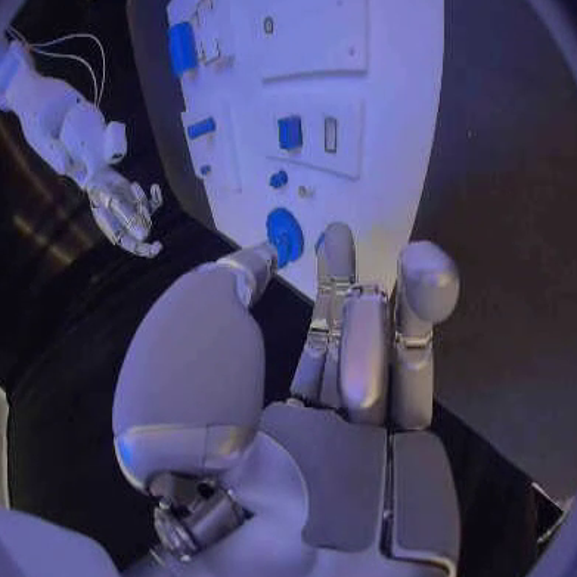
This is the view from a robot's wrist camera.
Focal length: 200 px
Q: How much distance separates the camera from the spot at <205, 96>? A rough figure will do. Don't use digits.
A: two hundred sixteen millimetres
Q: How much distance separates the camera from the spot at <322, 197>? A rough figure will do. Don't use digits.
A: one hundred eighty-six millimetres
Q: How much distance separates the camera from the knob located at <282, 238>? A rough figure will do. Don't use digits.
A: two hundred thirty-eight millimetres
Q: How much distance separates the camera from the spot at <276, 158>? A rough figure will do. Don't use digits.
A: one hundred ninety-eight millimetres
